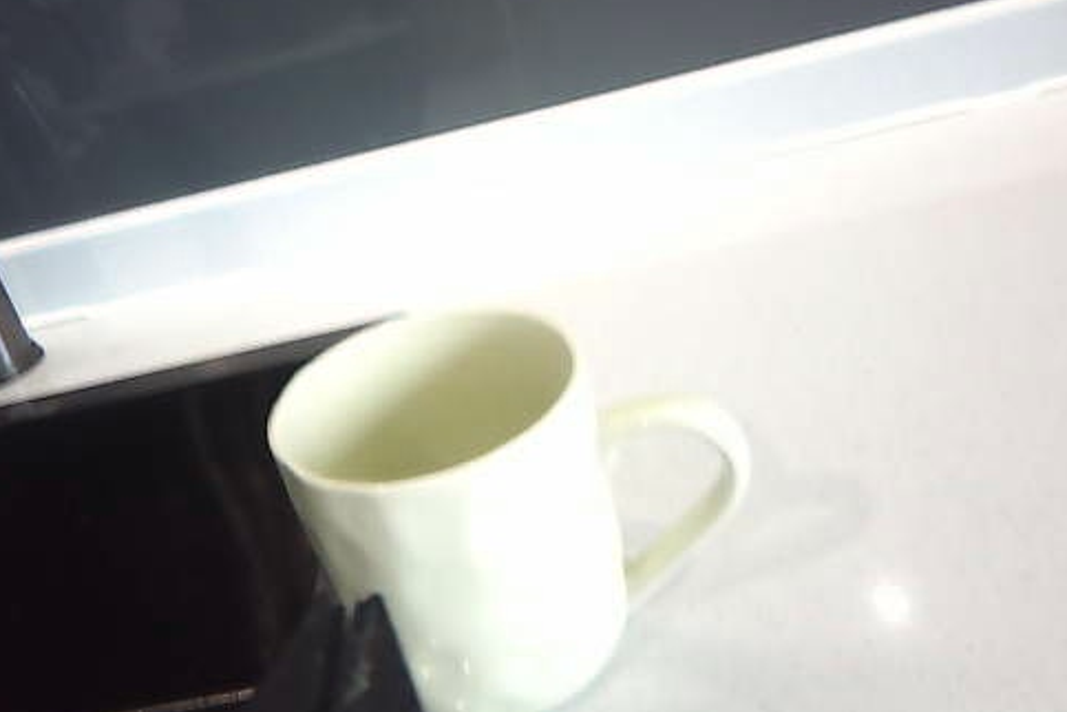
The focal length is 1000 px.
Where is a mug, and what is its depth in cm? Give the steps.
Position in the image: (438, 443)
Edge pixels: (327, 352), (626, 602)
Size in the image = √((626 − 327)² + (602 − 352)²) = 390 px
Actual size ≈ 11.1 cm
Depth = focal length × actual size / size in the image = 1000 × 11.1 / 390 = 28.5 cm
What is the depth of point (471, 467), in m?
0.238
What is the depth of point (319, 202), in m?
0.604
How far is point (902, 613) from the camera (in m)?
0.279
